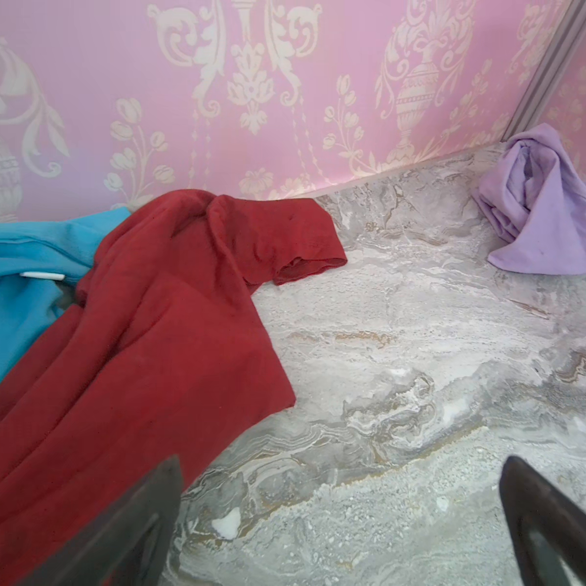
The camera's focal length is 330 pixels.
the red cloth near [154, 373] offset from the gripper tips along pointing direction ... 12.8 cm
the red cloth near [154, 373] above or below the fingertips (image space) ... above
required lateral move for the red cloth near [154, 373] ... left
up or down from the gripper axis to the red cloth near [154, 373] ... down
